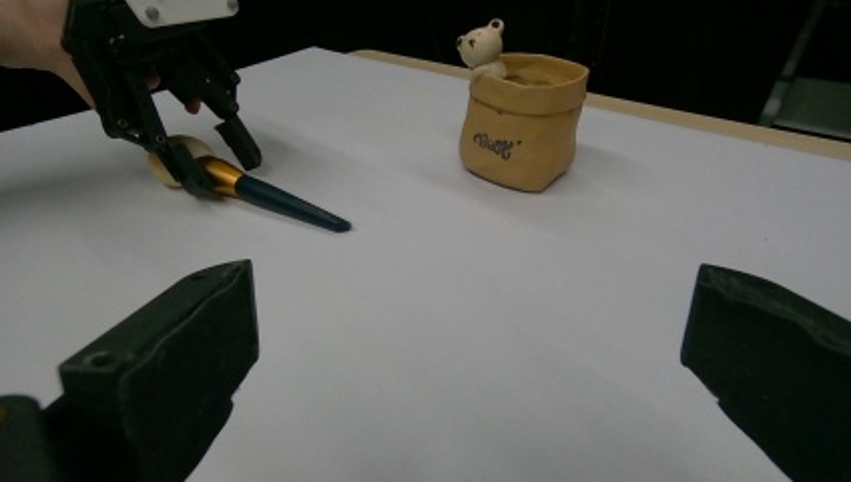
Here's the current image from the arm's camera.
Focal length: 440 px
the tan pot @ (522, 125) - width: 7.4 centimetres
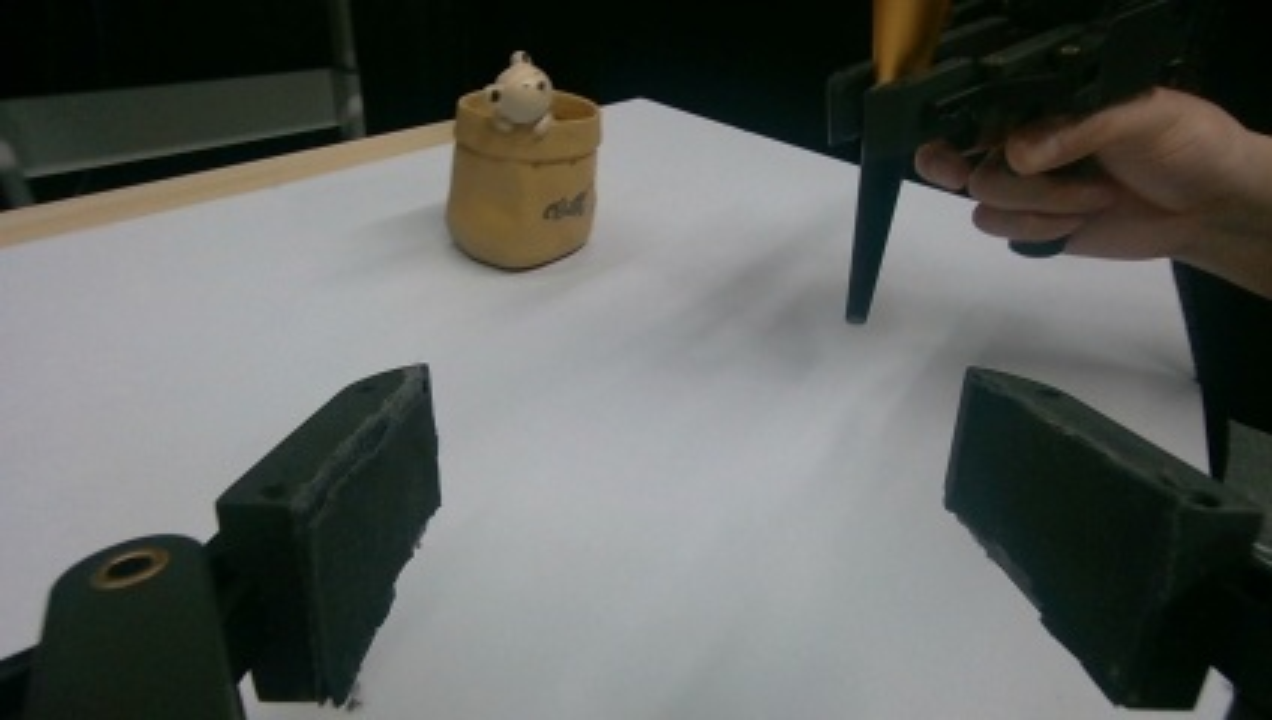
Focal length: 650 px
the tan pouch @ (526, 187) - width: 7.3 centimetres
